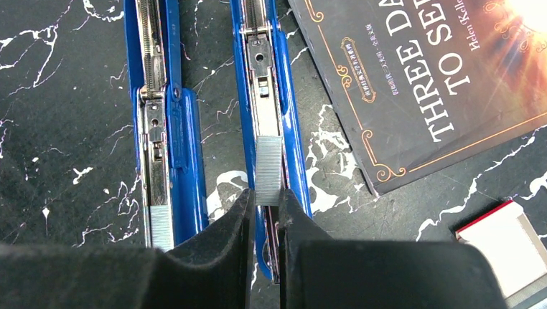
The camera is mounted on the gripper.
### Along the viewing direction, how far away is the point at (232, 165)?
The distance from the camera to the point at (232, 165) comes out to 7.6 in.

### How far does the camera sit from the point at (128, 193)?
From the lens, the point at (128, 193) is about 7.8 in away.

### Is the point at (26, 122) less than 6 in out from the lens? Answer yes or no.
no

### If I'm looking through this camera, how far away is the point at (113, 41)?
From where the picture was taken, the point at (113, 41) is about 7.7 in away.

### How much distance lies between the point at (113, 41) and the point at (77, 263), point to point?
The Euclidean distance from the point at (113, 41) to the point at (77, 263) measures 7.8 in.

